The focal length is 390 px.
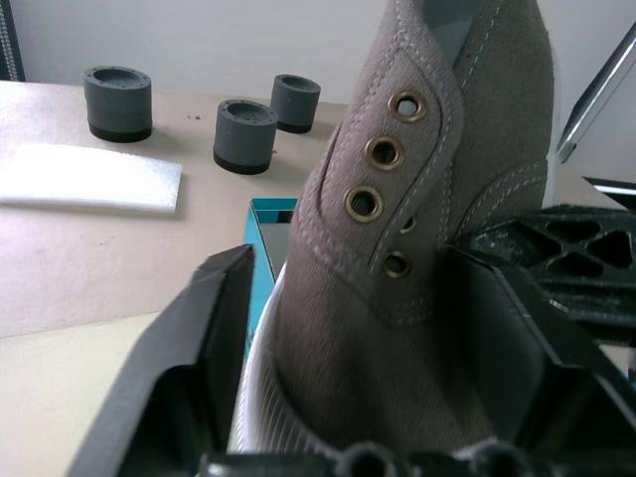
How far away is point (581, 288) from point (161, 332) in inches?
3.57

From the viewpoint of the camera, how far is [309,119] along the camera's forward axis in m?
0.525

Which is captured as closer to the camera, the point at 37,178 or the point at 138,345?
the point at 138,345

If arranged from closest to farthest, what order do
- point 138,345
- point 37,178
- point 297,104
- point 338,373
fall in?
point 138,345, point 338,373, point 37,178, point 297,104

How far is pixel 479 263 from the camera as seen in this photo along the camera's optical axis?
85 millimetres

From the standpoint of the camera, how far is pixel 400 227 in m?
0.090

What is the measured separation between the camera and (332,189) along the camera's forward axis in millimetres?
89

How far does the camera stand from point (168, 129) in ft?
1.470

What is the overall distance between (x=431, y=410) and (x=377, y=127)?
0.225 ft

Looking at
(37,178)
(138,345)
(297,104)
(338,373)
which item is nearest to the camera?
(138,345)

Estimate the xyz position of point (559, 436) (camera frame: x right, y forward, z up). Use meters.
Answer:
(0.044, 0.069, -0.035)

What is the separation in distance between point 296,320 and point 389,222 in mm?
31

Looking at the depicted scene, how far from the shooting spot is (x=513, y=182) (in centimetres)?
10.2

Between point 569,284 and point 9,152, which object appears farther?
point 9,152

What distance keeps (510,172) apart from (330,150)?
1.89 inches

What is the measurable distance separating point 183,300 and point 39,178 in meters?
0.328

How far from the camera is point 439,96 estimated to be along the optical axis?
0.086m

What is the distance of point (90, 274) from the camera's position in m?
0.268

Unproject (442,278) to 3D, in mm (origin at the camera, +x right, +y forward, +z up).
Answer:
(31, 97, -10)

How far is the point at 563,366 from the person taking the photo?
6.3 cm

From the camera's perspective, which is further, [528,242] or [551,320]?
[528,242]

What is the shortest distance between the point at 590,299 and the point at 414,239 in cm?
4.2

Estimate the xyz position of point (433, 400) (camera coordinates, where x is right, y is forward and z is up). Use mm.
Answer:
(28, 94, -39)
